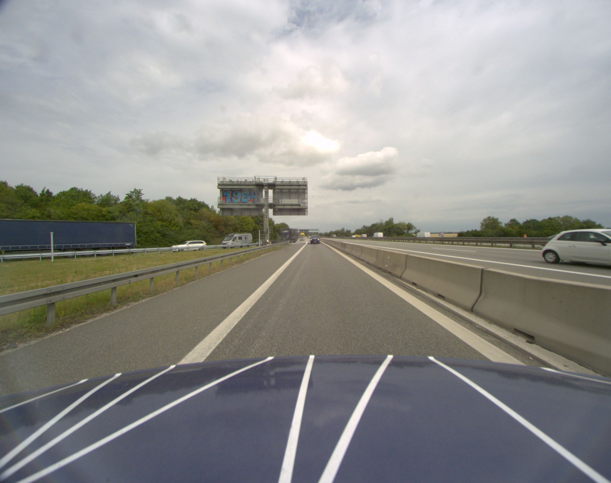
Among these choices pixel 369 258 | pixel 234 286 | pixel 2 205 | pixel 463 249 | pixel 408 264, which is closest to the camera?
pixel 408 264

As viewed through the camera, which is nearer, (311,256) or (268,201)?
(311,256)

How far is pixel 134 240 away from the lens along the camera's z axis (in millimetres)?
29118

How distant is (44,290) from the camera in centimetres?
967

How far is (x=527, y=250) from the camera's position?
10.9 meters

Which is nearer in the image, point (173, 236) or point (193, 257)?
point (193, 257)

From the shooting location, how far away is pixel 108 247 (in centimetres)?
2741

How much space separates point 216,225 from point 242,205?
17.0 meters

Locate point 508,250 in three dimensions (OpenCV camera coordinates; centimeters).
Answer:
(1086, 49, 1212)

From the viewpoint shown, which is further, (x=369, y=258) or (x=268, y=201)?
(x=268, y=201)

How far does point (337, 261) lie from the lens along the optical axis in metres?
14.4

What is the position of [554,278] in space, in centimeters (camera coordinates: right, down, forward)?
(838, 125, 758)

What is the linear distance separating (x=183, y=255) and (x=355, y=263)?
1851 cm

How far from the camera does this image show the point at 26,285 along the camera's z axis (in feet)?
34.6

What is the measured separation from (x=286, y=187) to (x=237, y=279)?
29.4 meters

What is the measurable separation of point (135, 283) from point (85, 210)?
40036 mm

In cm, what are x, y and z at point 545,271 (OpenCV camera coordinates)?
(944, 118, 886)

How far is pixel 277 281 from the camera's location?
8626 millimetres

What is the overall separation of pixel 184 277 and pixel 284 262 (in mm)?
6692

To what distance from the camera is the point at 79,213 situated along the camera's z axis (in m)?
32.7

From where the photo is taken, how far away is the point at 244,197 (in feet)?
124

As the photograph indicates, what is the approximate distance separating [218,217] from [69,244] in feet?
85.2

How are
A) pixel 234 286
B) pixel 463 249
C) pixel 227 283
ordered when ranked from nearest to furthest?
pixel 234 286 < pixel 227 283 < pixel 463 249
